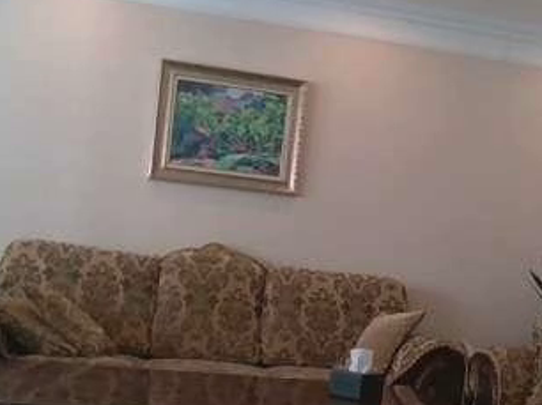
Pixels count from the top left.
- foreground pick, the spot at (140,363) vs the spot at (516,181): spot at (140,363)
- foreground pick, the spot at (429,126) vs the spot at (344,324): spot at (344,324)
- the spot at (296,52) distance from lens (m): 3.95
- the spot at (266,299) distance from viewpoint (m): 3.48
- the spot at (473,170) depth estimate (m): 3.97
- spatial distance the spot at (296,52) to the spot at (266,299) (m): 1.40
